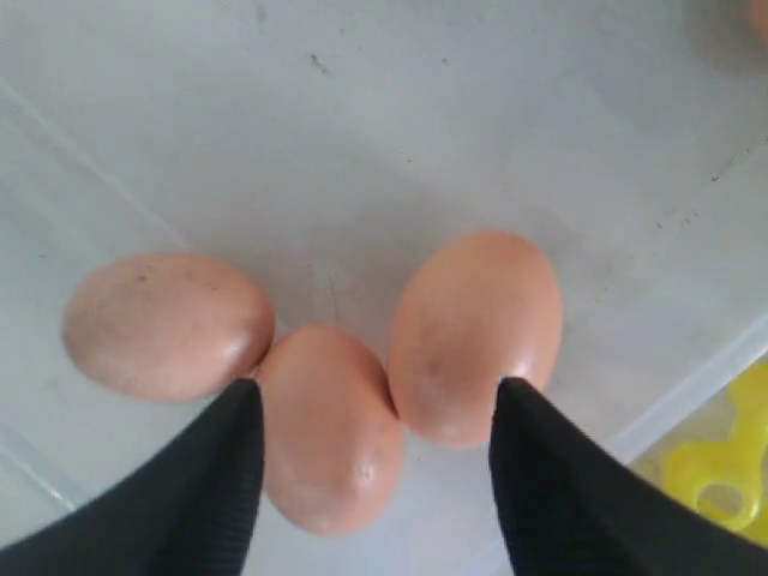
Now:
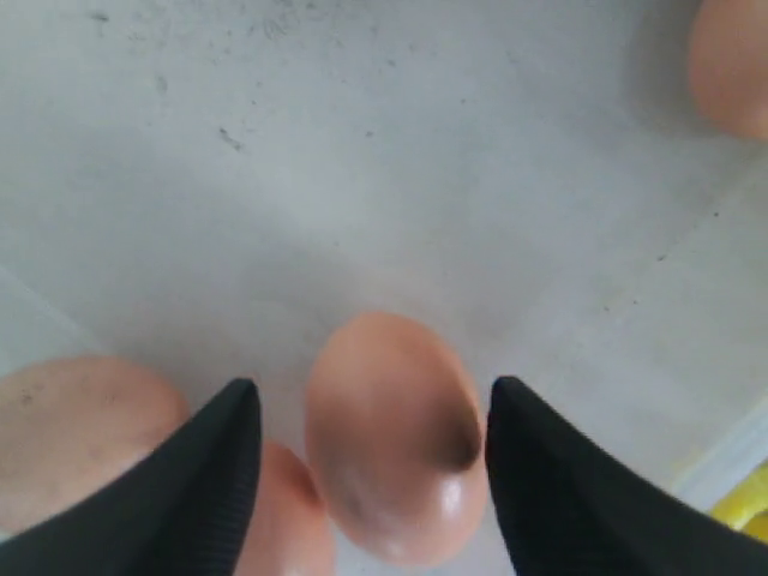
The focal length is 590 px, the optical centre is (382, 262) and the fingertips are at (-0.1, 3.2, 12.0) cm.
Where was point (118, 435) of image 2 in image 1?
[215, 319]
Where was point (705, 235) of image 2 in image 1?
[757, 158]
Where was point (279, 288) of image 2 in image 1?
[363, 205]
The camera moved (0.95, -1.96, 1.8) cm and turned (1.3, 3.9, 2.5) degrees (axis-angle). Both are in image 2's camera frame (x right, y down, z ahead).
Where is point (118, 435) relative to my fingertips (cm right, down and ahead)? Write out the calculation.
In image 1: (215, 319)
Lens distortion: small
With the camera's turn undone = (215, 319) rotated by (-1.3, -3.9, -2.5) degrees = (173, 342)
Disparity in y = 342 - 435 = -93 px
Pixels from centre = 342 - 262 = 80 px
Depth = (focal length * move down - pixels from centre * move ahead) / disparity = (590 * (-1.96) - 80 * 1.8) / (-93) = (-1156.4 - 144) / (-93) = -1300.4 / (-93) = 14.0 cm
Right of the camera = (x - centre x) * depth / focal length = (118 - 382) * 14.0 / 590 = -6.3 cm
Down from the camera = (y - centre y) * depth / focal length = (435 - 262) * 14.0 / 590 = 4.1 cm
From the fingertips = (right, down, depth) - fingertips = (-6.3, 4.1, 14.0) - (-0.1, 3.2, 12.0) = (-6.2, 0.9, 2.0) cm
Between the fingers? no
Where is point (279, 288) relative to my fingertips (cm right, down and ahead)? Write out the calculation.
In image 1: (363, 205)
Lens distortion: small
With the camera's turn undone = (363, 205) rotated by (-1.3, -3.9, -2.5) degrees = (321, 220)
Disparity in y = 220 - 288 = -68 px
Pixels from centre = 220 - 262 = -42 px
Depth = (focal length * move down - pixels from centre * move ahead) / disparity = (590 * (-1.96) - (-42) * 1.8) / (-68) = (-1156.4 - (-75.6)) / (-68) = -1080.8 / (-68) = 15.9 cm
Right of the camera = (x - centre x) * depth / focal length = (279 - 382) * 15.9 / 590 = -2.8 cm
Down from the camera = (y - centre y) * depth / focal length = (288 - 262) * 15.9 / 590 = 0.7 cm
From the fingertips = (right, down, depth) - fingertips = (-2.8, 0.7, 15.9) - (-0.1, 3.2, 12.0) = (-2.7, -2.5, 3.9) cm
Between the fingers? no
